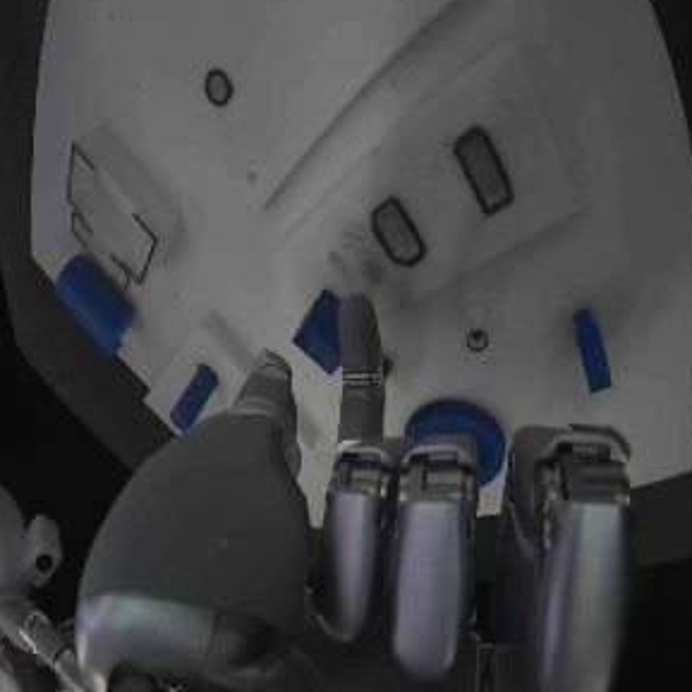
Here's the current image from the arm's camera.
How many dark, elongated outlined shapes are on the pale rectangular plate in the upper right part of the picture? There are two such shapes on the plate.
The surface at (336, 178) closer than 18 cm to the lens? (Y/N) Y.
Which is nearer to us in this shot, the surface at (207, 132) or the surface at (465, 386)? The surface at (207, 132) is closer.
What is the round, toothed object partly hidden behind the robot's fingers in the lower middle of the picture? It is a blue gear.
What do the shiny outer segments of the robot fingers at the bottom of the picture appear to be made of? Smooth, polished metal.
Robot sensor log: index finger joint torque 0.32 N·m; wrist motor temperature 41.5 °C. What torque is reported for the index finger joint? The reported index finger joint torque is 0.32 N·m.
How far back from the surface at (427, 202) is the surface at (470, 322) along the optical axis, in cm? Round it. Around 3 cm, I think.
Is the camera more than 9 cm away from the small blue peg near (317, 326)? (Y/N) Y.
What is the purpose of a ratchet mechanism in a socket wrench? It allows the wrench to turn a fastener in one direction while swinging back freely in the other.
